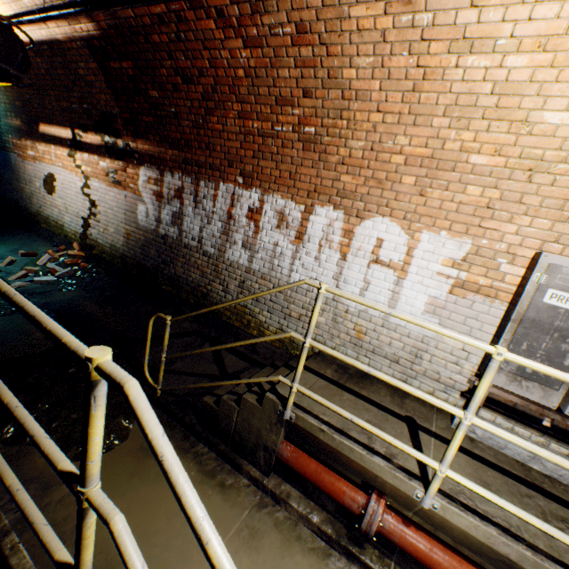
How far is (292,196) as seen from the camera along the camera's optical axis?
12.7 feet

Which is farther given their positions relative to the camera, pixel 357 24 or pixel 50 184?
pixel 50 184

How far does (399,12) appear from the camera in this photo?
227 centimetres

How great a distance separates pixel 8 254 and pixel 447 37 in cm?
906

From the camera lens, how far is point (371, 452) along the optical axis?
240 centimetres

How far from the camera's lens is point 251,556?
92.0 inches

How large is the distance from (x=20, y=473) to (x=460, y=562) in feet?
12.2

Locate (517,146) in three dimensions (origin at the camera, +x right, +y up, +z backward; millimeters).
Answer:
(2028, 1202, -2473)

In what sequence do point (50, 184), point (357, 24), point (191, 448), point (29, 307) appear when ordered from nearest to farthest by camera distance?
point (29, 307)
point (357, 24)
point (191, 448)
point (50, 184)

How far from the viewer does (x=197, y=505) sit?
2.27ft

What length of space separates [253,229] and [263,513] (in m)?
3.40

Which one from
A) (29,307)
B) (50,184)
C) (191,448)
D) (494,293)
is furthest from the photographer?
(50,184)

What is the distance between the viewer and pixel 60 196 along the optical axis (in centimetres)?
702

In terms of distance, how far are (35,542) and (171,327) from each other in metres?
3.02

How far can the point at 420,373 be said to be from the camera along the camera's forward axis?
338 centimetres

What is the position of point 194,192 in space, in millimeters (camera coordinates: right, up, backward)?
(-1515, 1545, -4777)

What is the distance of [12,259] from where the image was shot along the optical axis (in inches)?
243

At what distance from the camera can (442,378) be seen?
10.7 ft

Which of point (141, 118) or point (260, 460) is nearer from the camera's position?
point (260, 460)

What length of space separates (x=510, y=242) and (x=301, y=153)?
8.15 feet

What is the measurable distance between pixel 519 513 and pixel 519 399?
1159mm

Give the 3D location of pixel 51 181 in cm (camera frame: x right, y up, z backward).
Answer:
(-577, 254, -704)

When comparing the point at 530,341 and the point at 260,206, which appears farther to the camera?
the point at 260,206
